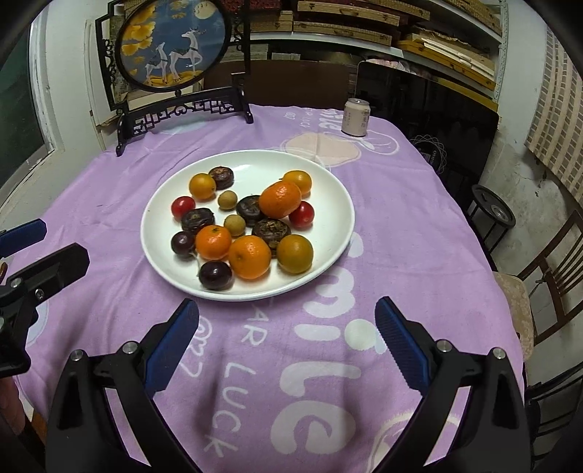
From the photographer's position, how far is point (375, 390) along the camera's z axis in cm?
14.5

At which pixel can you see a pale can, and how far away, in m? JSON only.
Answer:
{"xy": [356, 117], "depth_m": 0.458}

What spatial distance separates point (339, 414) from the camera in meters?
0.134

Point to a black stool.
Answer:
[492,213]

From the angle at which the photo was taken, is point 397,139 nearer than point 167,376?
No

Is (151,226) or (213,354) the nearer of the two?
(213,354)

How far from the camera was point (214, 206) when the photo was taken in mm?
285

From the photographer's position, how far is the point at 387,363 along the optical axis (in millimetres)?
160

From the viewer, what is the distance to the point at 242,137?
460 mm

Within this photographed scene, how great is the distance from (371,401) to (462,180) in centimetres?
151.4

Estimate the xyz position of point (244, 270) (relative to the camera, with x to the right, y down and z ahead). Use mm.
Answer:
(-39, 29, 193)

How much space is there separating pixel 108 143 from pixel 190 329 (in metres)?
1.665

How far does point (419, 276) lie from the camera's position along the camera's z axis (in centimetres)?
22.1

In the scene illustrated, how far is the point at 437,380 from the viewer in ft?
0.156

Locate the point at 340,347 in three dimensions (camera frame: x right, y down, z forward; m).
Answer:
(0.045, 0.095, 0.174)

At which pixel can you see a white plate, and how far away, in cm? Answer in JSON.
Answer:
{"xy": [328, 189], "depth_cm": 29.2}

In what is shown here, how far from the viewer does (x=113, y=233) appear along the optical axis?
9.81 inches

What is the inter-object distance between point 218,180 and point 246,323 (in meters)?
0.201

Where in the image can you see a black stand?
[171, 44]

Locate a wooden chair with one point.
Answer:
(550, 277)

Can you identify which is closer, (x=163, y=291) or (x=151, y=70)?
(x=163, y=291)

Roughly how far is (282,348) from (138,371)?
0.454ft
